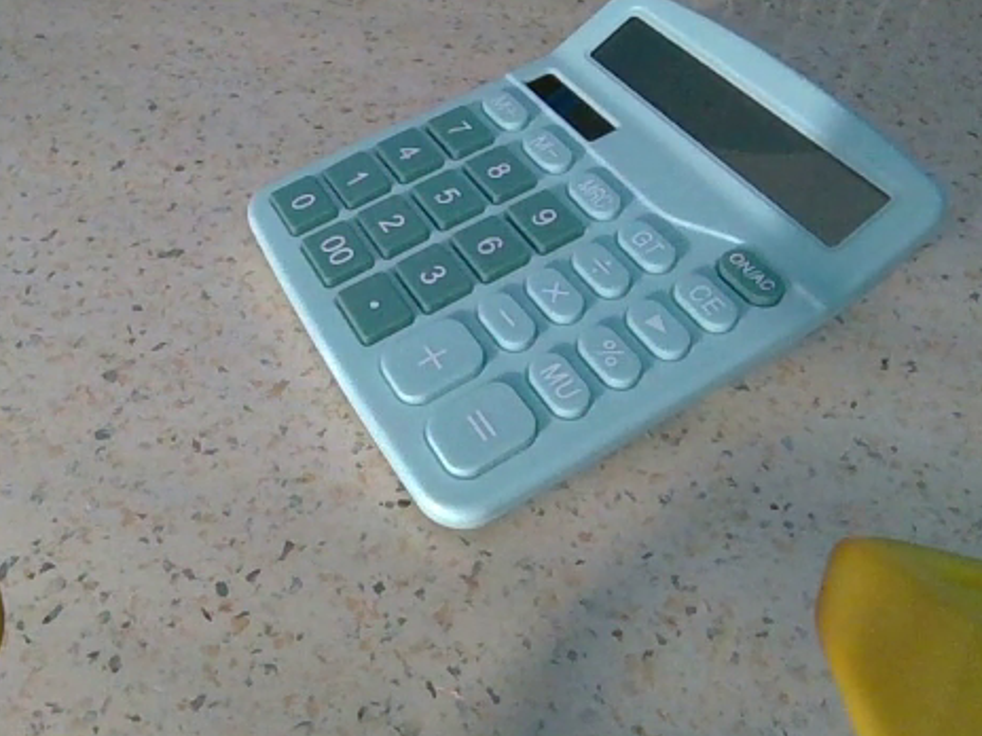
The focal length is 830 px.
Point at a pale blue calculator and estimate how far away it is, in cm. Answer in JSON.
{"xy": [593, 248], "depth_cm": 20.9}
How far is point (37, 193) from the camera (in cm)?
25.8
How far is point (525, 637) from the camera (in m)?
0.167
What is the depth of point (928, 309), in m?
0.225
